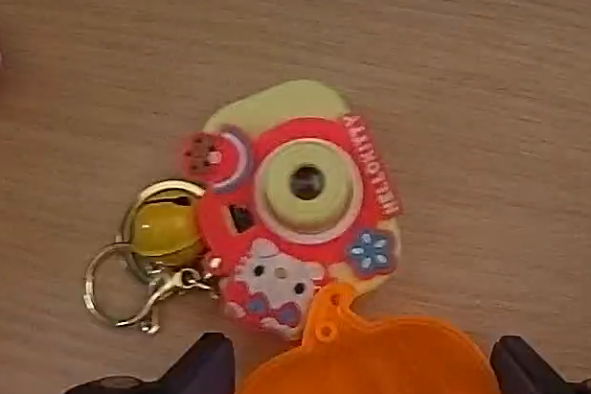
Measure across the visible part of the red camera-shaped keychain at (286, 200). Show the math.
Real span ≈ 4.8 cm
Edge pixels: (239, 101), (326, 283)
Apparent span = √((326 − 239)² + (283 − 101)²) = 202 px
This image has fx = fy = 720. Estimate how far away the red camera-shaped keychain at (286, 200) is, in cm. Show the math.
Depth = focal length × real span ÷ apparent span = 720 × 4.8 ÷ 202 = 17.1 cm
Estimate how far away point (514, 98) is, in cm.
19.2
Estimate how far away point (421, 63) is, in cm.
19.2
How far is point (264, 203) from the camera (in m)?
0.16
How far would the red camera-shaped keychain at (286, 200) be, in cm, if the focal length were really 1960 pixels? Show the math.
Depth = focal length × real span ÷ apparent span = 1960 × 4.8 ÷ 202 = 46.6 cm
